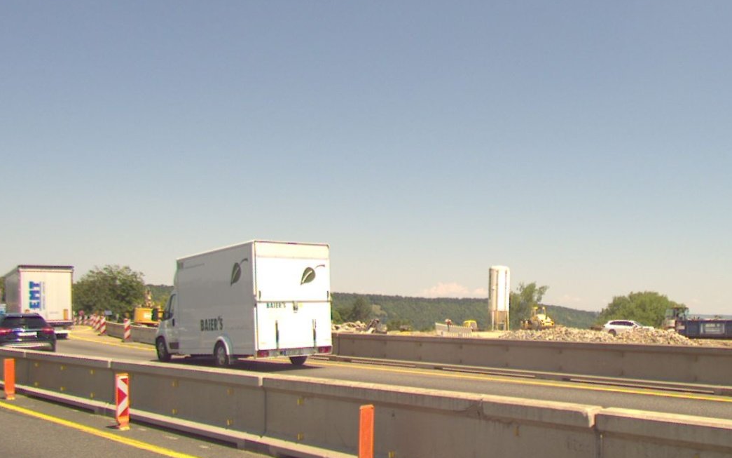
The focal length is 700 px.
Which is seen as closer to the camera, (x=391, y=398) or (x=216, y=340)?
(x=391, y=398)

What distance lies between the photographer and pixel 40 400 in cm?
1281

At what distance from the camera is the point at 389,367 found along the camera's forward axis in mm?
18396

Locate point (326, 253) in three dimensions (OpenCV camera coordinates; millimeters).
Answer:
(-927, 583, 17155)

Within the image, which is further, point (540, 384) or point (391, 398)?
point (540, 384)

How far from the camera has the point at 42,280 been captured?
39680mm

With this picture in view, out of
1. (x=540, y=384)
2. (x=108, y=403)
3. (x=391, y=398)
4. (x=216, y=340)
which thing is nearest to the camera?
(x=108, y=403)

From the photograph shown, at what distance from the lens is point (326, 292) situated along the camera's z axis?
16993 mm

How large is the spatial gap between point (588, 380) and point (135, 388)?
814 cm

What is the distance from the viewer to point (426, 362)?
1708cm

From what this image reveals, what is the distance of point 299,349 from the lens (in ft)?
53.7

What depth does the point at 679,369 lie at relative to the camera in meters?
11.5

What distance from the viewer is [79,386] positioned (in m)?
11.2

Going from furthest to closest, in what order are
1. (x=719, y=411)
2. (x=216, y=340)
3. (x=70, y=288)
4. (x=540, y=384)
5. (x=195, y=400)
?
1. (x=70, y=288)
2. (x=216, y=340)
3. (x=540, y=384)
4. (x=719, y=411)
5. (x=195, y=400)

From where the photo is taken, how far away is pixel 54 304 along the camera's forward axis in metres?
39.8

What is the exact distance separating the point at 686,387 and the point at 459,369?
229 inches

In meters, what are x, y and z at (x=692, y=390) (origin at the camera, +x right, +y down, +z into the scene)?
(5.61, 2.67, 11.27)

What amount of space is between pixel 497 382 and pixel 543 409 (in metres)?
3.98

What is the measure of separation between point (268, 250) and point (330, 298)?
6.28 ft

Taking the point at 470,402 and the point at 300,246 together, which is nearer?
the point at 470,402

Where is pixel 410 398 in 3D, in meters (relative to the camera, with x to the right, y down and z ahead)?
(0.76, 2.77, 11.60)

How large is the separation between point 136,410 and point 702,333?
172 ft

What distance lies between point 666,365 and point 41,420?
10019 millimetres
